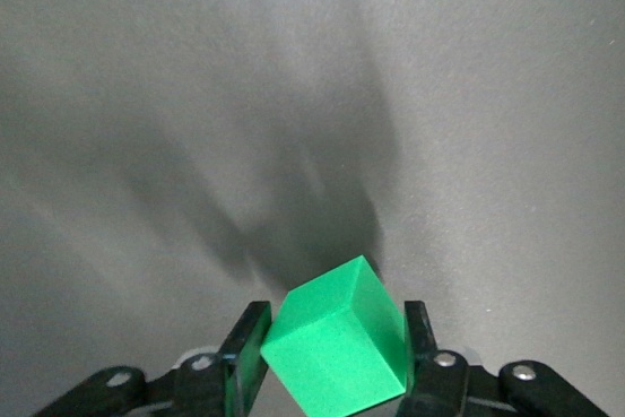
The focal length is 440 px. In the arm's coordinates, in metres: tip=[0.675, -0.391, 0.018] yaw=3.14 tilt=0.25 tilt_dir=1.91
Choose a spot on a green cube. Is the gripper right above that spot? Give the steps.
Green cube: at (336, 341)
Spot straight below the gripper: (337, 343)
Gap right in the image ~ 0.000 m
Gap up in the image ~ 0.020 m
Image right, in the arm's axes = (cos(yaw), sin(yaw)) = (cos(3.14), sin(3.14)) = (-1.000, 0.002)
Image up, in the arm's axes = (-sin(yaw), cos(yaw)) = (-0.002, -1.000)
Move = gap right * image right + gap up * image up = 0.000 * (-1.000, 0.002) + 0.020 * (-0.002, -1.000) = (0.000, -0.020) m
Goal = tip + move = (0.675, -0.391) + (0.000, -0.020) = (0.675, -0.411) m
Length of the move = sqrt(0.000**2 + (-0.020)**2) = 0.02000 m
Lined up (within 0.02 m)? 0.02000 >= 0.02, so no
